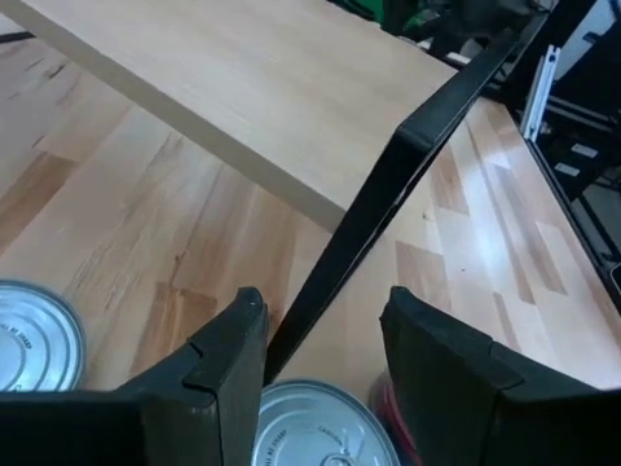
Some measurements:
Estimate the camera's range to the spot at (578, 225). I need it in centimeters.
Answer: 50.8 centimeters
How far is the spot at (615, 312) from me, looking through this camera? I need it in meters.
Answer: 0.403 meters
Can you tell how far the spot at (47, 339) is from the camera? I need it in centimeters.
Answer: 20.1 centimeters
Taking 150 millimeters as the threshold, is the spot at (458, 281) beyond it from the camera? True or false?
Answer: true
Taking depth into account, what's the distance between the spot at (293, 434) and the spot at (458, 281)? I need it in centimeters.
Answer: 21.0 centimeters
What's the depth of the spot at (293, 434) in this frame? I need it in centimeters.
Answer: 20.7 centimeters
